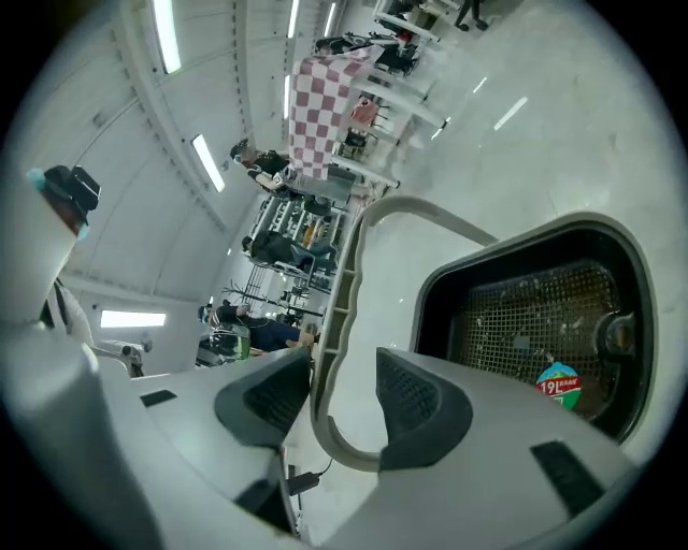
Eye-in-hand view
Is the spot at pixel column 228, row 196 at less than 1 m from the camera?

Nope

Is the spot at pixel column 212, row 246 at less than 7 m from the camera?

Yep

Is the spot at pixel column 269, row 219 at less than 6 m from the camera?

Yep

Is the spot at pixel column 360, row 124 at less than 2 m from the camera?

Yep

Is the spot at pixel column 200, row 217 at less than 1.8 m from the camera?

Nope

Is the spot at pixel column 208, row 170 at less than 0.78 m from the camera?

Nope

